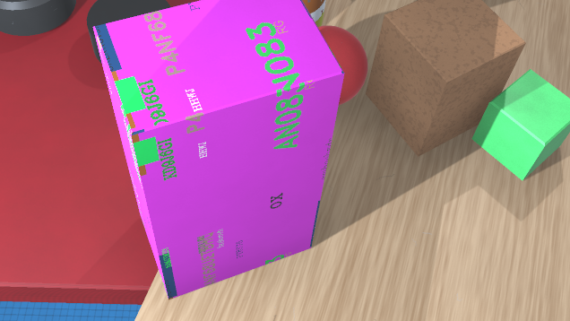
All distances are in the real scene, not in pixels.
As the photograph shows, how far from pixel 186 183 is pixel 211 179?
0.01 m

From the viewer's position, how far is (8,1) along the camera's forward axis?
49.8 cm

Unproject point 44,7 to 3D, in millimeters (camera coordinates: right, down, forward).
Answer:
(-175, -111, 507)

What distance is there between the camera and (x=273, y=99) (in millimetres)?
292

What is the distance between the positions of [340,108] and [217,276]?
0.16m

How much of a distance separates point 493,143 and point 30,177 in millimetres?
312

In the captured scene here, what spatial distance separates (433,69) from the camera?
0.42 meters

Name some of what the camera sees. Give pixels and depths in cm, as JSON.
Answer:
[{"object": "box", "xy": [441, 65], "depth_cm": 42.0}, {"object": "cube", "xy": [526, 124], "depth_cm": 44.8}]

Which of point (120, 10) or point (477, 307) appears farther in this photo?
point (120, 10)

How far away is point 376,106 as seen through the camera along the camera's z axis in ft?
1.66

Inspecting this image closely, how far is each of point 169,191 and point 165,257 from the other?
2.59 inches

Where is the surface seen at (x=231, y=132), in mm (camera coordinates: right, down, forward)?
(-23, -12, 300)

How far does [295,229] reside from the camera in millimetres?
410

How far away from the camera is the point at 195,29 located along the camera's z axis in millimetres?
305

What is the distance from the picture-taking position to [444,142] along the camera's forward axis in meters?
0.49

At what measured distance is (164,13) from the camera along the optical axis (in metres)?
0.31
